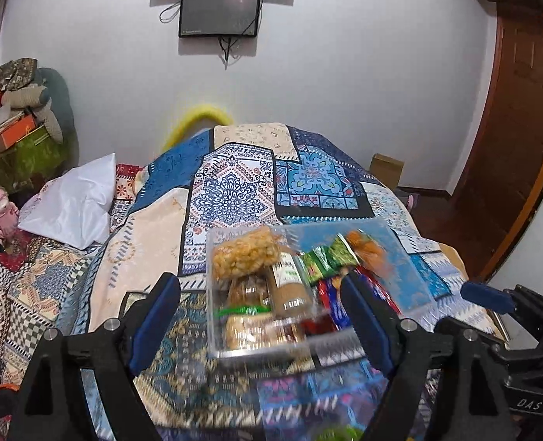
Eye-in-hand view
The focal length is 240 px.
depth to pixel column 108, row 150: 122cm
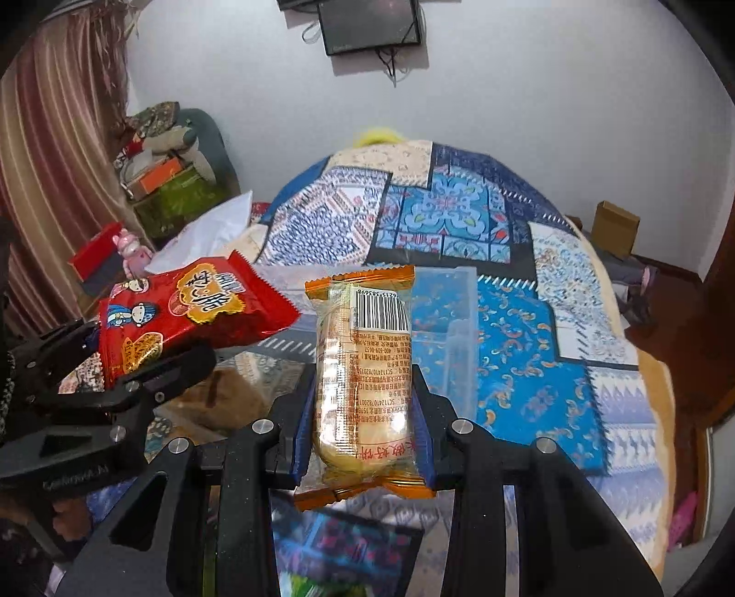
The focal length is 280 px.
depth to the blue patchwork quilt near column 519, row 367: 22cm
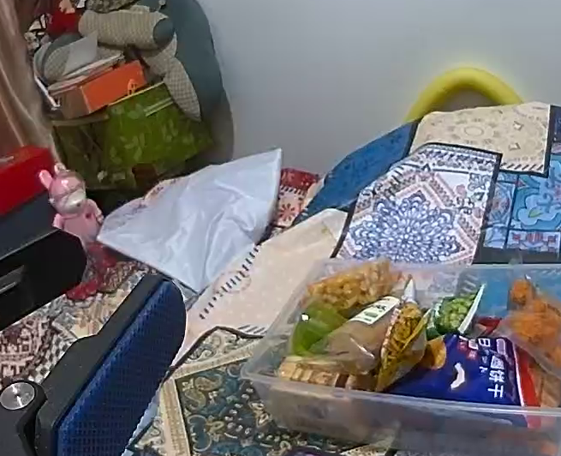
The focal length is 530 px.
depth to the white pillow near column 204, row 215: 113cm
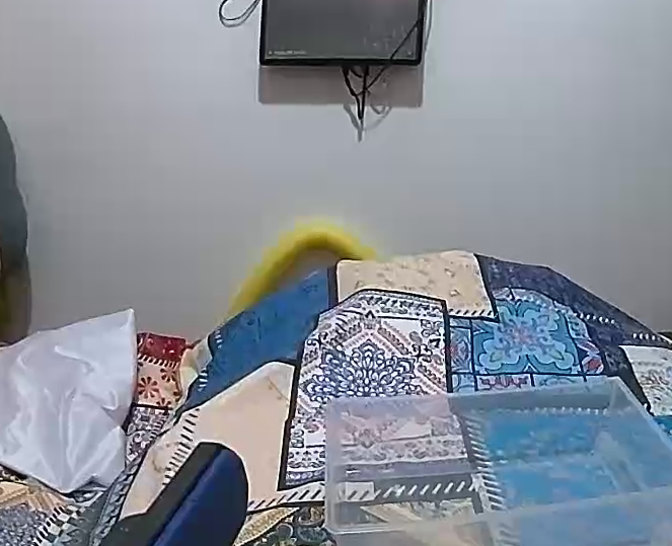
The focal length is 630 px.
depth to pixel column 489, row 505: 46cm
